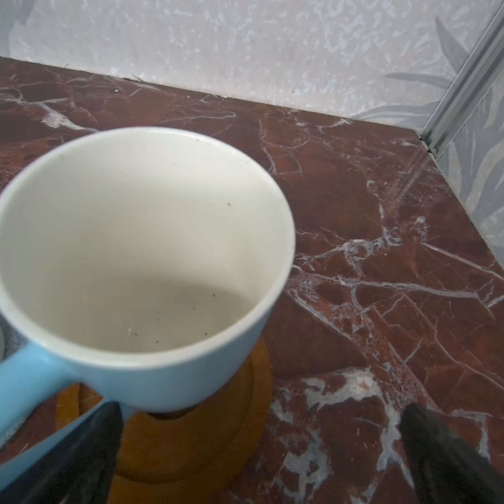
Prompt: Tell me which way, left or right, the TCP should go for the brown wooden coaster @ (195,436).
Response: left

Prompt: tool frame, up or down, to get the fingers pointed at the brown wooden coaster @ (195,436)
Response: down

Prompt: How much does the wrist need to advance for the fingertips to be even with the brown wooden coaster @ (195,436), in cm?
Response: 2.6

